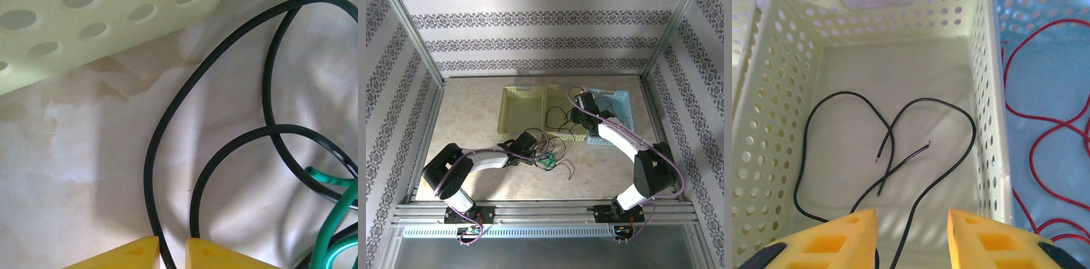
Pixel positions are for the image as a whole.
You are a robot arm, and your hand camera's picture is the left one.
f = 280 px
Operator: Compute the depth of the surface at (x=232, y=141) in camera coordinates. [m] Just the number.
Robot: 0.102
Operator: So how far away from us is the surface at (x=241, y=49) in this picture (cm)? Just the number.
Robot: 11.0
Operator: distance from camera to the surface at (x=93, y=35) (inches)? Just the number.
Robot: 3.2
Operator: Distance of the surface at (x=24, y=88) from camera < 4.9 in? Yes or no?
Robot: Yes
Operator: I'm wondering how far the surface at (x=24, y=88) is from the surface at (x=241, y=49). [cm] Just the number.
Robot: 8.3
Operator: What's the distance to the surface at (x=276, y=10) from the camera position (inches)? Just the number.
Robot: 4.3
